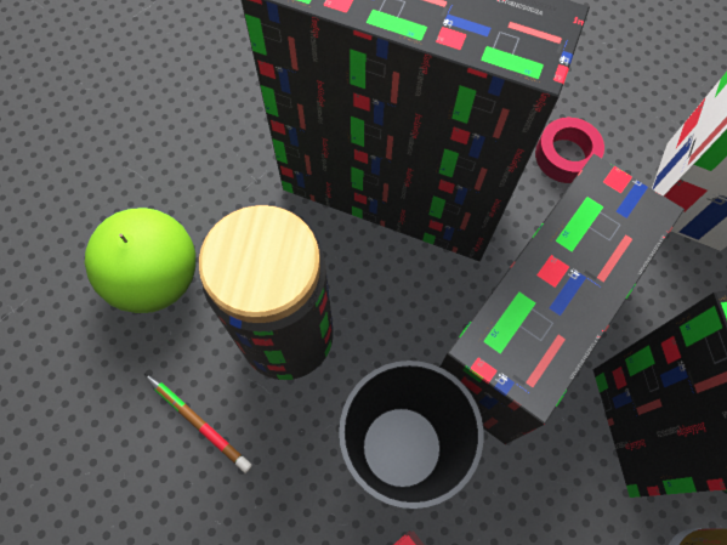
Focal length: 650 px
- Distance from camera: which is greater, the box at column 409, row 95 or the cup at column 410, row 435?
- the cup
- Give me the depth of pixel column 63, row 54.
- about 56.9 cm
- Between the jar at column 270, row 290 and pixel column 388, row 544, what's closest to the camera?
- the jar at column 270, row 290
- Where along the depth axis is the pen at column 200, row 425, counting from the camera?
- about 45.0 cm
